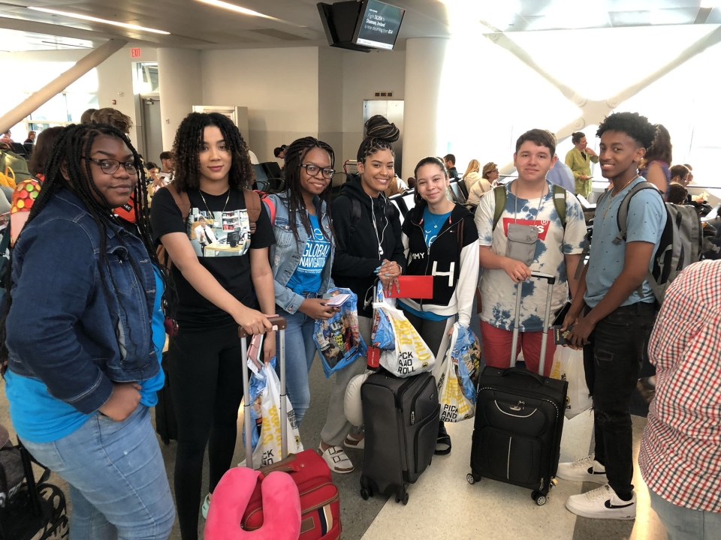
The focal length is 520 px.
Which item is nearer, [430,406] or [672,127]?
[430,406]

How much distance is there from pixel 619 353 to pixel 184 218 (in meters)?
1.78

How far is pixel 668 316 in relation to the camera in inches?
51.4

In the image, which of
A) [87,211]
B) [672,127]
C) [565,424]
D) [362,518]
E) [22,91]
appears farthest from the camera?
[22,91]

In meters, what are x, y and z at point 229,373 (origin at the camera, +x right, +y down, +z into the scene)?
(-0.50, 0.40, 1.99)

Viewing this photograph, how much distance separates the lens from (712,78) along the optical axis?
1009 centimetres

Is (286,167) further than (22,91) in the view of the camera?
No

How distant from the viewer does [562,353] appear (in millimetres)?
2627

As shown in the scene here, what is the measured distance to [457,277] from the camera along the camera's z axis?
2.59m

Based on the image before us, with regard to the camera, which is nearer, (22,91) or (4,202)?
(4,202)

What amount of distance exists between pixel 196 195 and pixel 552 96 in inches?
449

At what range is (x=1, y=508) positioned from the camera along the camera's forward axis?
172 centimetres

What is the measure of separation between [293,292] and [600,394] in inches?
54.3

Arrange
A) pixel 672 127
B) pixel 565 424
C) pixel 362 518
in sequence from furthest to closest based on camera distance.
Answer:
pixel 672 127 → pixel 565 424 → pixel 362 518

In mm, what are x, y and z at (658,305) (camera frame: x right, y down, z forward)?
(1210, 145, 2104)

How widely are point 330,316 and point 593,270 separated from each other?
1154 mm

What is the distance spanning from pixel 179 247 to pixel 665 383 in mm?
1490

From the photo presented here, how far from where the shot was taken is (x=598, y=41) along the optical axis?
34.4ft

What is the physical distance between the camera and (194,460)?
189 centimetres

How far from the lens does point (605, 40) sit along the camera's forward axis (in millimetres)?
10414

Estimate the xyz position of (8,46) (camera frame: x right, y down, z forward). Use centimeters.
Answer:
(-1033, -656, 1519)

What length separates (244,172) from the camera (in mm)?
1961

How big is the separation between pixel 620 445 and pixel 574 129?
9.14 m
